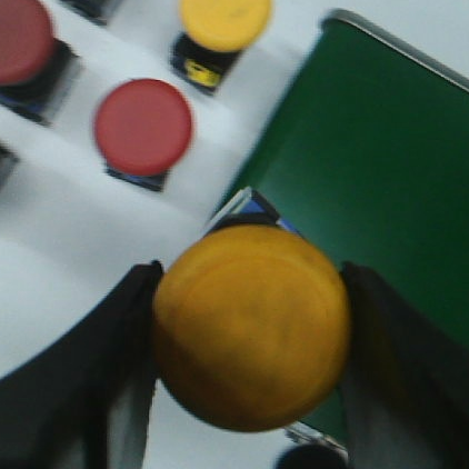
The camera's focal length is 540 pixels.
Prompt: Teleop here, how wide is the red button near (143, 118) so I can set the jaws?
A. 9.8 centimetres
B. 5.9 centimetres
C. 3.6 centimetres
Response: C

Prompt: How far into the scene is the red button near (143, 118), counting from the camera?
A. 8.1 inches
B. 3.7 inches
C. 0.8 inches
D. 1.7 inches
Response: A

